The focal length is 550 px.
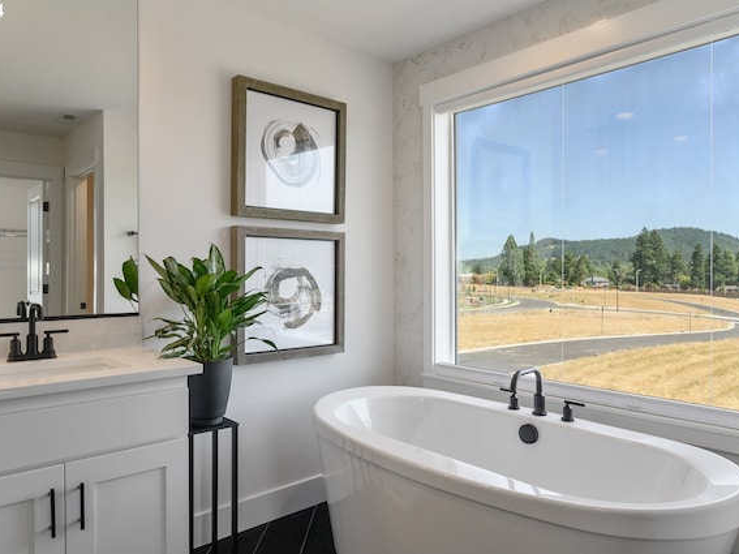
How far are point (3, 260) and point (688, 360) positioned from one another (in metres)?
2.74

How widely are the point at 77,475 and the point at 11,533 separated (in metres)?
0.22

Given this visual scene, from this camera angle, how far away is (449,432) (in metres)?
2.58

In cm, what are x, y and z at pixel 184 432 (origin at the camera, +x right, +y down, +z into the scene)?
(-65, 54, 190)

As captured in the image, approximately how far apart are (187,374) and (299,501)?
131 centimetres

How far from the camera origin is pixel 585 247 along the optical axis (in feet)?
8.46

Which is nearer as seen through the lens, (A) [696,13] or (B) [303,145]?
(A) [696,13]

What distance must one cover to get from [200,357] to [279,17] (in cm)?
173

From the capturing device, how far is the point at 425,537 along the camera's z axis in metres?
1.77

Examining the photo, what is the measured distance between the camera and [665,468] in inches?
75.1

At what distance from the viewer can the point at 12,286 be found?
207 cm

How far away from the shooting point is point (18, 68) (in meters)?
2.08

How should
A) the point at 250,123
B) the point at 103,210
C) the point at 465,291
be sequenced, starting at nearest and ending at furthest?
the point at 103,210 < the point at 250,123 < the point at 465,291

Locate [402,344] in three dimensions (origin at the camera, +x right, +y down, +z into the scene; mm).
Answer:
(197, 411, 3326)

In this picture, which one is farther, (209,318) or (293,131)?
(293,131)

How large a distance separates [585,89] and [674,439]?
1571 millimetres

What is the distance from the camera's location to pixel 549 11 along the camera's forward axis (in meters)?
2.56

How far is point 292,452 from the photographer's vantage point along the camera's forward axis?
2.85 m

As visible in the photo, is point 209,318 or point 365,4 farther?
point 365,4

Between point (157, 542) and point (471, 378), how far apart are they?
1713mm

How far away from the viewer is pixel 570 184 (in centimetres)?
262

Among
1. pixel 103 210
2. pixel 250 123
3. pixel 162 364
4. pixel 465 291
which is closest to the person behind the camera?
pixel 162 364

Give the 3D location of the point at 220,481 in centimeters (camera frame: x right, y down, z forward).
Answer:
(-70, 97, 257)
